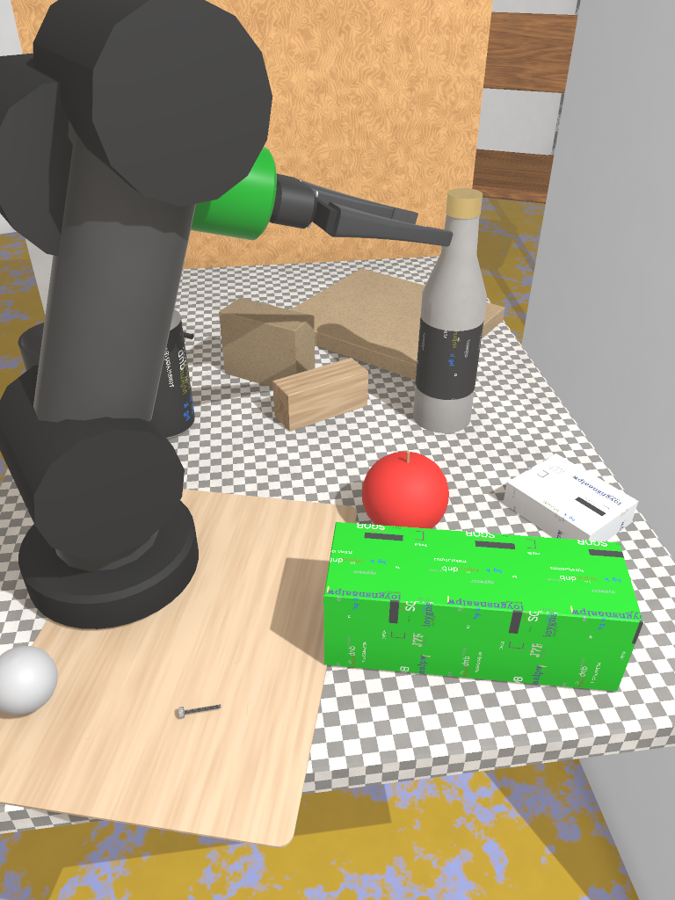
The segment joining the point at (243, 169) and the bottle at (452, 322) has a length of 299 mm.
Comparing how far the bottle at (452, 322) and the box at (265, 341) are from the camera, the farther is the box.
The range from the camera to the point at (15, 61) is 439 mm.
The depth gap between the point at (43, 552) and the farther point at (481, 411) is 223 mm.
